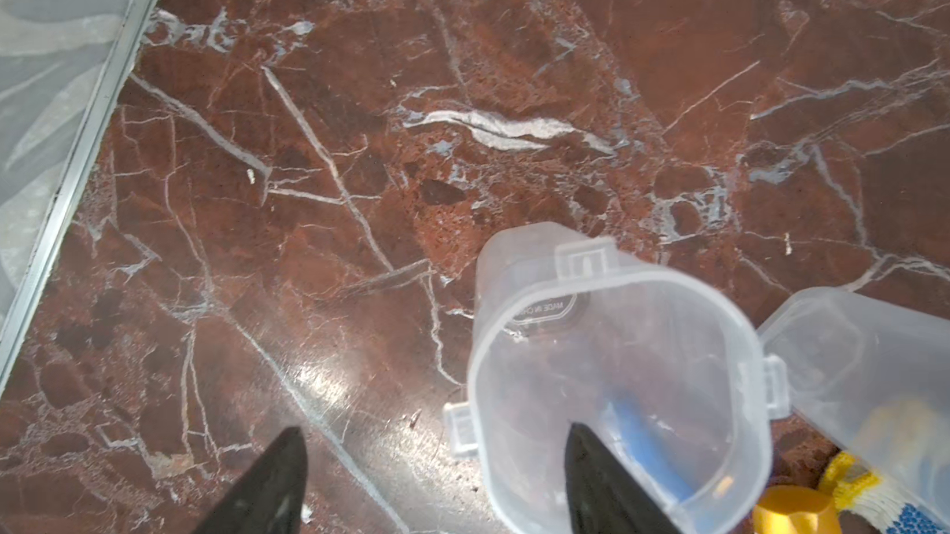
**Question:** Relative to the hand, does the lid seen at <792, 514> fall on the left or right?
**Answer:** right

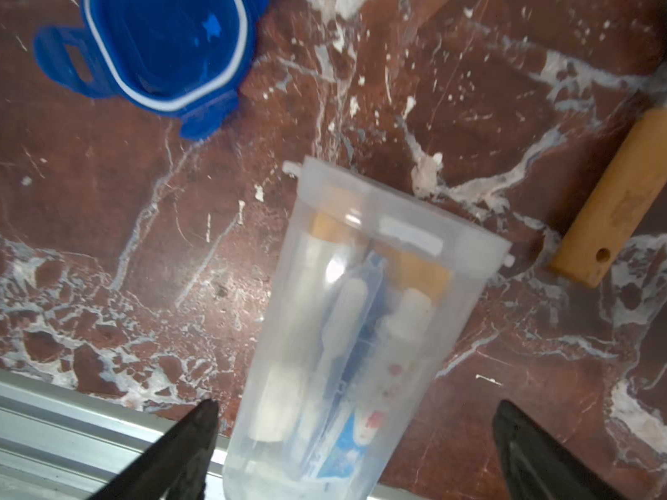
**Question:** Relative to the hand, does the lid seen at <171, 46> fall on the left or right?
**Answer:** left

